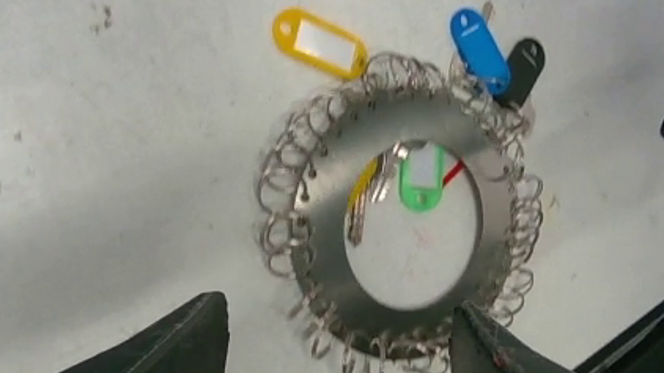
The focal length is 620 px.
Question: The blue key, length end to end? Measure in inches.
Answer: 1.9

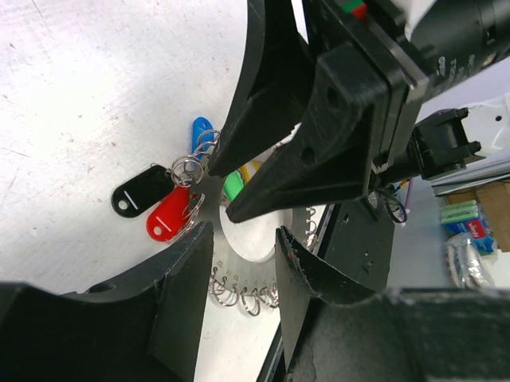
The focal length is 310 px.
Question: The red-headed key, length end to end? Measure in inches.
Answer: 1.7

